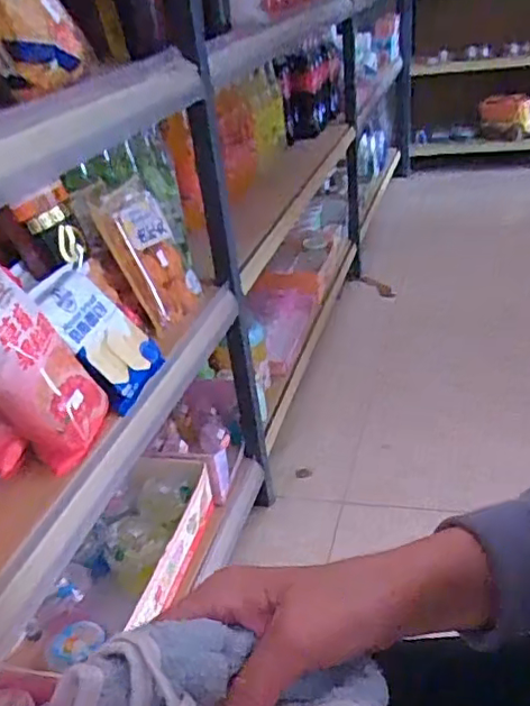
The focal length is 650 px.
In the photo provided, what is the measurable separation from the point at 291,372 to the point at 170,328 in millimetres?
556

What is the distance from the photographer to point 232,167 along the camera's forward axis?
4.667ft

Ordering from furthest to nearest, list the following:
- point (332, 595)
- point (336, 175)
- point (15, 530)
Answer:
1. point (336, 175)
2. point (15, 530)
3. point (332, 595)

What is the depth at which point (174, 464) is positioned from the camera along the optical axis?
1010mm

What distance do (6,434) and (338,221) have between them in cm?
152.7

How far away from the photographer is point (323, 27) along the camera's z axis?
5.745ft

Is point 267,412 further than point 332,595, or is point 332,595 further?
point 267,412

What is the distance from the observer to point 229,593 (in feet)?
0.909

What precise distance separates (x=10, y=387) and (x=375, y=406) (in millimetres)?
1090

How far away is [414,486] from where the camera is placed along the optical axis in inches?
55.19

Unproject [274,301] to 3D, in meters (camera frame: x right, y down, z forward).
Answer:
(0.023, -0.102, 1.515)

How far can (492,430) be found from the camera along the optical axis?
1665mm

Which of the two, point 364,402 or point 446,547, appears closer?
point 446,547

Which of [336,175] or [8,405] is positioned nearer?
[8,405]

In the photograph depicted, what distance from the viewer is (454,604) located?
0.302 metres

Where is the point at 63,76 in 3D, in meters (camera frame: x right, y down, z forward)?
(-0.194, -0.255, 0.704)

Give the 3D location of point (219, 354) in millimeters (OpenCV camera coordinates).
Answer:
(-85, 12, 1246)

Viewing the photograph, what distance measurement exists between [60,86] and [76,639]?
1.941 feet

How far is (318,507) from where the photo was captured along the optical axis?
1.158 m

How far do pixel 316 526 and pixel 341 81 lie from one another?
1419 millimetres

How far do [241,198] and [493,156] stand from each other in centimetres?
160.0

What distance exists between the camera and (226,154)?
1.404 m

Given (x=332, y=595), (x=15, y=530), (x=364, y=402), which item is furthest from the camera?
(x=364, y=402)
